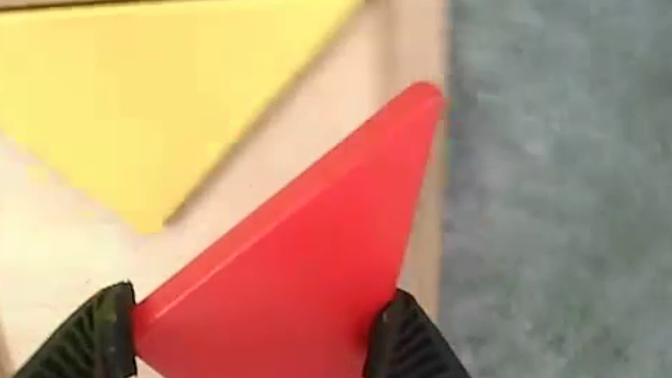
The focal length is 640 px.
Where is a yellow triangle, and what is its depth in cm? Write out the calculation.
Position in the image: (127, 83)
Edge pixels: (114, 3), (130, 223)
Size in the image = √((130 − 114)² + (223 − 3)²) = 221 px
Real size ≈ 4.9 cm
Depth = focal length × real size / size in the image = 640 × 4.9 / 221 = 14.2 cm
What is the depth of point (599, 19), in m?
0.14
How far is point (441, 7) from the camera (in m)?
0.13
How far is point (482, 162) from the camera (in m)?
0.15
